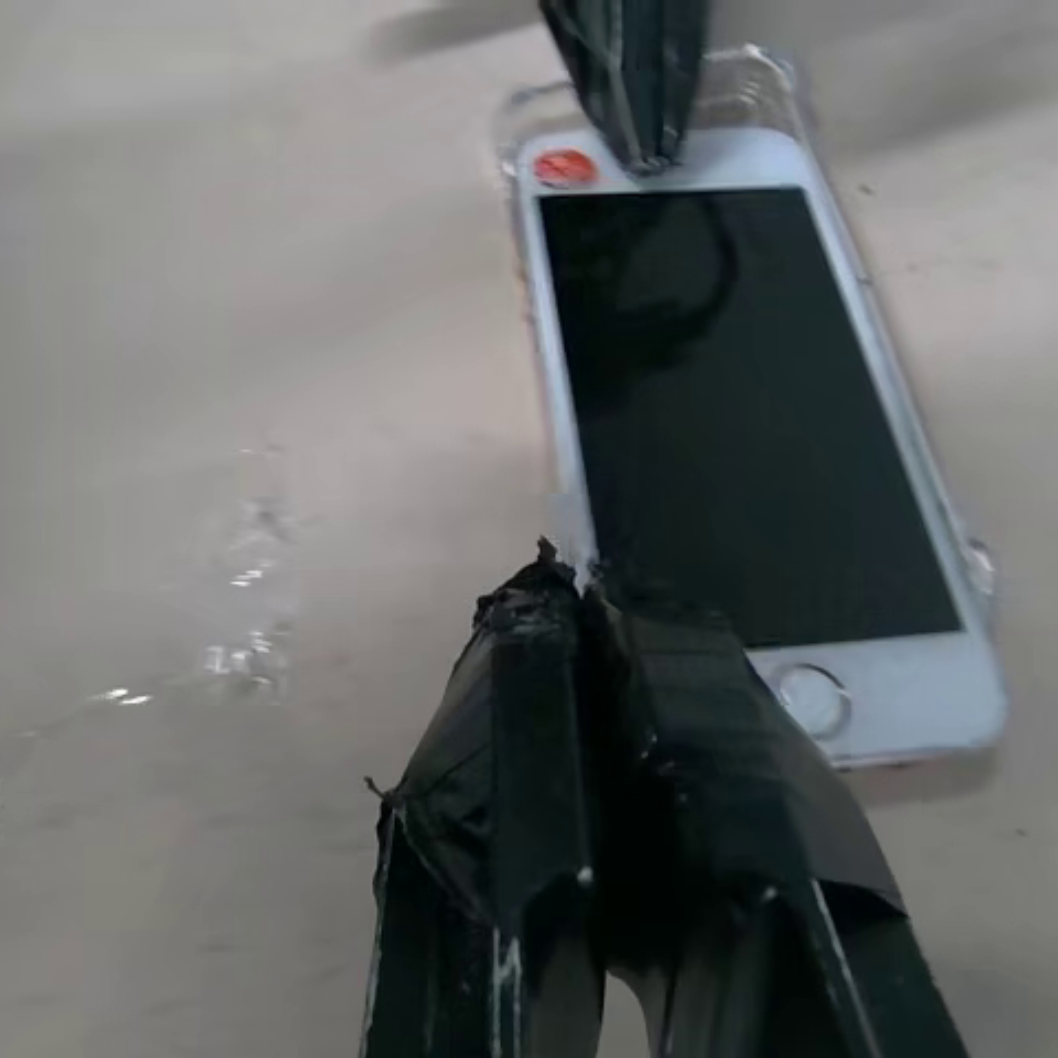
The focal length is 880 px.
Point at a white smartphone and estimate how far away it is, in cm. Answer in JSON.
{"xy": [873, 616], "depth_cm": 12.7}
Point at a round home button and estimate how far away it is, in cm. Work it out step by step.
Location: (814, 695)
Edges: (786, 670), (840, 724)
Span in the image = sqrt((840 - 786)**2 + (724 - 670)**2) = 76 px
Real span ~ 1.0 cm
Depth = focal length * real span / span in the image = 880 * 1.0 / 76 = 11.6 cm
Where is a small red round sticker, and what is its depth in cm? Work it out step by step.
Location: (565, 166)
Edges: (534, 167), (596, 167)
Span in the image = 596 - 534 = 62 px
Real span ~ 1.1 cm
Depth = focal length * real span / span in the image = 880 * 1.1 / 62 = 15.6 cm
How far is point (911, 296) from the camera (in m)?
0.152
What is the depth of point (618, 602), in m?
0.082
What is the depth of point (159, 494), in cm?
14.7
